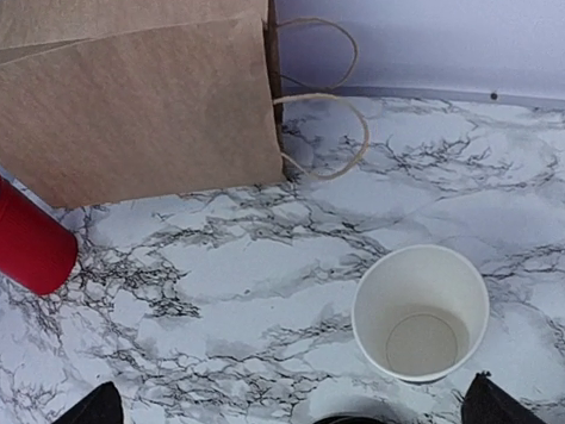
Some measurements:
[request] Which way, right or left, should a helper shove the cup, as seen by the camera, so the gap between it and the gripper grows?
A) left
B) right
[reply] B
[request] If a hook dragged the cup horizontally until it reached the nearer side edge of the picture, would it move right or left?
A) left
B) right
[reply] B
